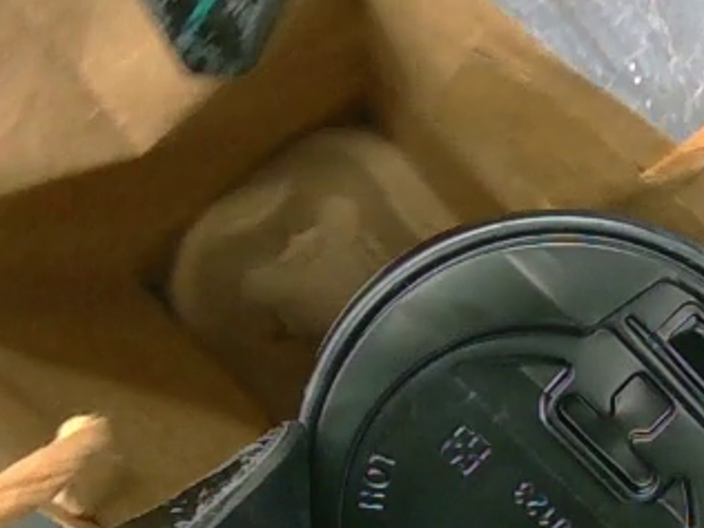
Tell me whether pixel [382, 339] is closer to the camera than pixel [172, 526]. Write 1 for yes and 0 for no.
0
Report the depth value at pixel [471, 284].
14.8 cm
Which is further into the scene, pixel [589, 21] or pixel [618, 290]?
Pixel [589, 21]
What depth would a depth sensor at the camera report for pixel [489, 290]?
14.7 cm
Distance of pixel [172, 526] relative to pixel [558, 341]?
6.5 cm
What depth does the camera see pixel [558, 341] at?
14.4 cm
